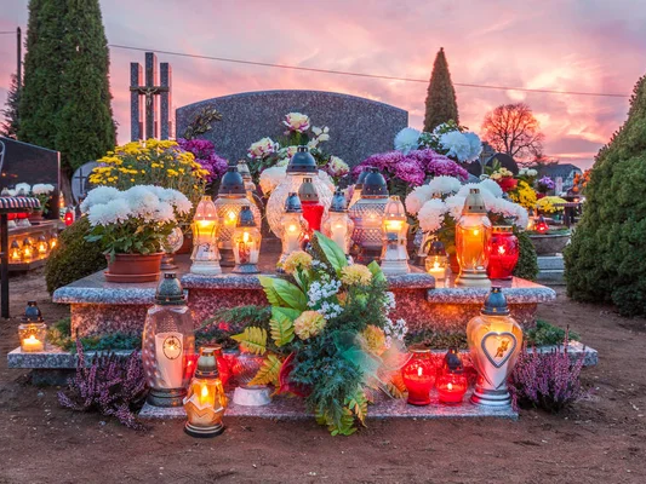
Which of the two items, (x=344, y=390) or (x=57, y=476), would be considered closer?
(x=57, y=476)

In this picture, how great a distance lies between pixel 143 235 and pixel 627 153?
16.1ft

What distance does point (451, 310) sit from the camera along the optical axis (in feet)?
13.4

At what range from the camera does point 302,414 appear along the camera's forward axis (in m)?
3.35

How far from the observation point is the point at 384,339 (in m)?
3.35

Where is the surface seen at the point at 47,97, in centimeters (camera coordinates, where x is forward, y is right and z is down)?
(1895, -808, -426)

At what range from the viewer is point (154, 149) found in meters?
6.10

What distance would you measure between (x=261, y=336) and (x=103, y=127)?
57.2ft

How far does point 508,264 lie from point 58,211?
10305 mm

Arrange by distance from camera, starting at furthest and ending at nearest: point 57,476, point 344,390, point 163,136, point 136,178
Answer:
point 163,136 → point 136,178 → point 344,390 → point 57,476

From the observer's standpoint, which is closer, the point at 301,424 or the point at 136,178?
the point at 301,424

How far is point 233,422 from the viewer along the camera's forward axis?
327cm

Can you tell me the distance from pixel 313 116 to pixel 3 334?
4127 mm

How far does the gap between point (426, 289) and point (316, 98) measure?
13.9 feet

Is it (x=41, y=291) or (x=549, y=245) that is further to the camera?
(x=549, y=245)

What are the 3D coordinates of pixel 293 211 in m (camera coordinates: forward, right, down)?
(4.06, -0.18, -0.19)

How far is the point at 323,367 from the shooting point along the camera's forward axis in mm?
3196

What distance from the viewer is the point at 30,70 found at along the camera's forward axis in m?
19.2

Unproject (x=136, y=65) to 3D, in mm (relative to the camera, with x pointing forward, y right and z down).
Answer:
(10249, -2960, -2797)

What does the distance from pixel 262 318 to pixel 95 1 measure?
1900 cm

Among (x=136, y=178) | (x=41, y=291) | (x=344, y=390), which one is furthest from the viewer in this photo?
(x=41, y=291)

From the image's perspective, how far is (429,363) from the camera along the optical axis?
11.3 feet

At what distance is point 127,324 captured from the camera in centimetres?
398
